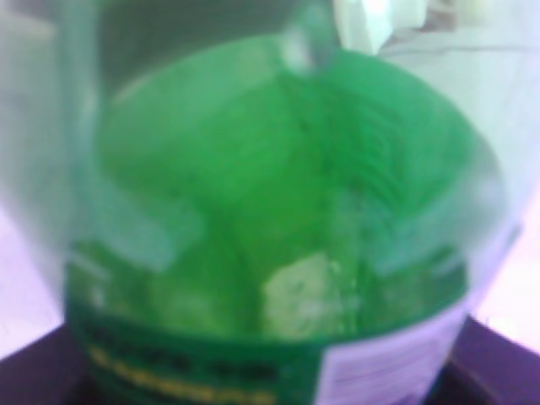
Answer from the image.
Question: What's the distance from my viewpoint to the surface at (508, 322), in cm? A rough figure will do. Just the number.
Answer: 28

